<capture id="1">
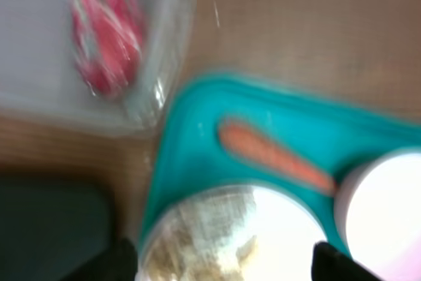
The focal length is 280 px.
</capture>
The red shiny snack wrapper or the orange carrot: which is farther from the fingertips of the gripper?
The red shiny snack wrapper
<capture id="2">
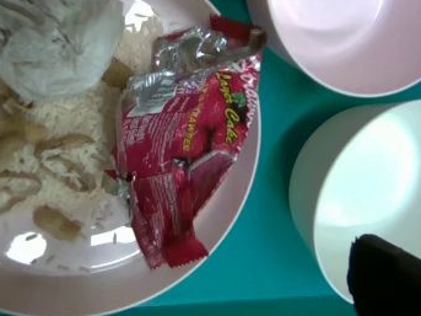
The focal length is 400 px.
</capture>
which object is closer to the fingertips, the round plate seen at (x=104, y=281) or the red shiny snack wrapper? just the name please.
The red shiny snack wrapper
